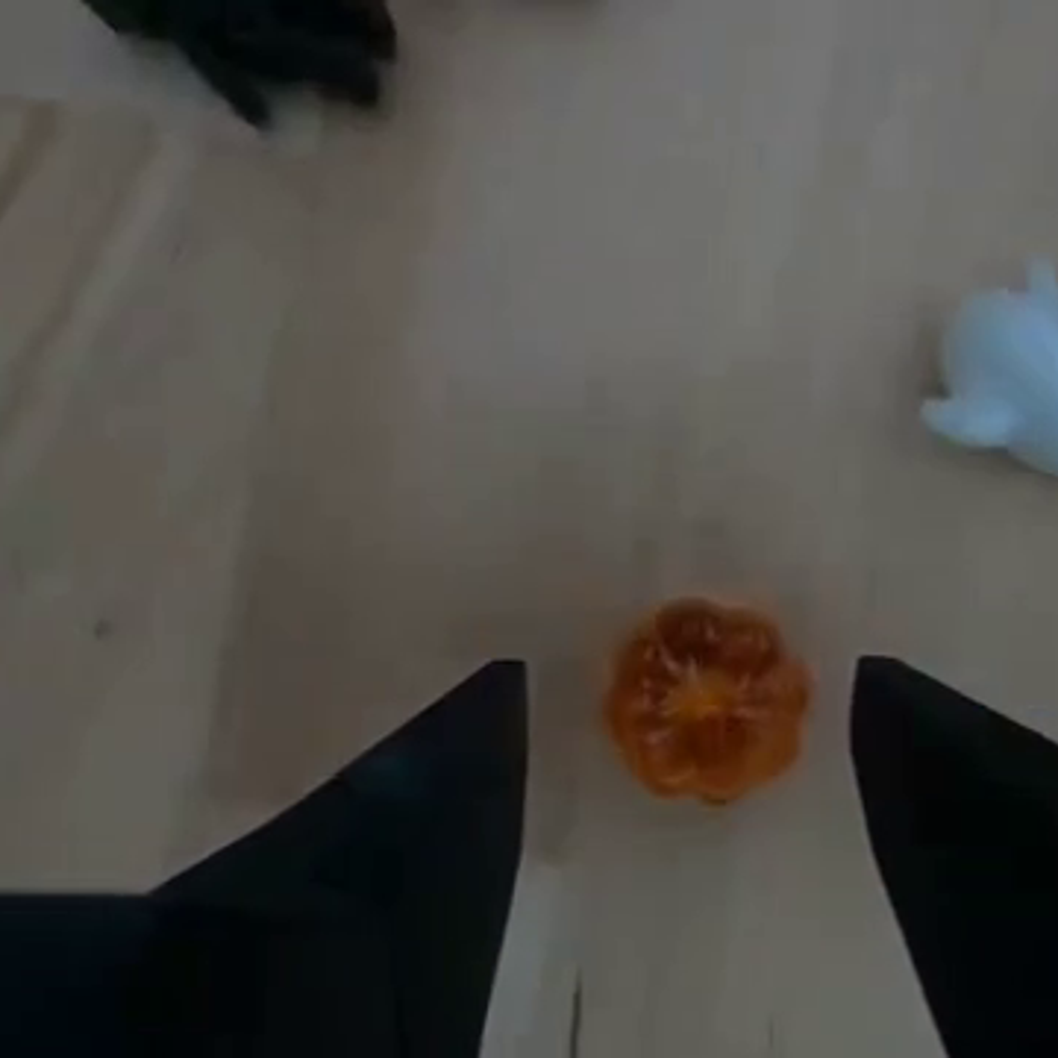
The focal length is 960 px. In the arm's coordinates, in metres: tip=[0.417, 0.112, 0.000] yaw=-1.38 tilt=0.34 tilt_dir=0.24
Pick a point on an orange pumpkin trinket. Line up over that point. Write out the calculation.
Orange pumpkin trinket: at (706, 706)
Going straight down, the gripper lands at: (682, 695)
Offset right in the picture ≈ 0.003 m
Offset up in the picture ≈ -0.002 m
Picture right, in the arm's axes = (cos(yaw), sin(yaw)) = (cos(-1.38), sin(-1.38)) = (0.190, -0.982)
Picture up, in the arm's axes = (-sin(yaw), cos(yaw)) = (0.982, 0.190)
Move = offset right · picture right + offset up · picture up = 0.003 · (0.190, -0.982) + (-0.002) · (0.982, 0.190) = (-0.001, -0.003) m
Target = tip + move = (0.417, 0.112) + (-0.001, -0.003) = (0.416, 0.109) m
Distance to move = √((-0.001)² + (-0.003)²) = 0.003 m
Lined up before the move (within 0.02 m)? 0.003 < 0.02, so yes
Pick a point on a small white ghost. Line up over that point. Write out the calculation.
Small white ghost: at (1038, 401)
Going straight down, the gripper lands at: (682, 695)
Offset right in the picture ≈ 0.038 m
Offset up in the picture ≈ 0.033 m
Picture right, in the arm's axes = (cos(yaw), sin(yaw)) = (cos(-1.38), sin(-1.38)) = (0.190, -0.982)
Picture up, in the arm's axes = (-sin(yaw), cos(yaw)) = (0.982, 0.190)
Move = offset right · picture right + offset up · picture up = 0.038 · (0.190, -0.982) + 0.033 · (0.982, 0.190) = (0.040, -0.031) m
Target = tip + move = (0.417, 0.112) + (0.040, -0.031) = (0.457, 0.081) m
Distance to move = √(0.040² + (-0.031)²) = 0.051 m
Lined up before the move (within 0.02 m)? 0.051 ≥ 0.02, so no
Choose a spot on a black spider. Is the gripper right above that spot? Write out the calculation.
Black spider: at (263, 45)
Going straight down, the gripper lands at: (682, 695)
Offset right in the picture ≈ -0.046 m
Offset up in the picture ≈ 0.071 m
Picture right, in the arm's axes = (cos(yaw), sin(yaw)) = (cos(-1.38), sin(-1.38)) = (0.190, -0.982)
Picture up, in the arm's axes = (-sin(yaw), cos(yaw)) = (0.982, 0.190)
Move = offset right · picture right + offset up · picture up = -0.046 · (0.190, -0.982) + 0.071 · (0.982, 0.190) = (0.061, 0.059) m
Target = tip + move = (0.417, 0.112) + (0.061, 0.059) = (0.478, 0.171) m
Distance to move = √(0.061² + 0.059²) = 0.085 m
Lined up (within 0.02 m)? 0.085 ≥ 0.02, so no
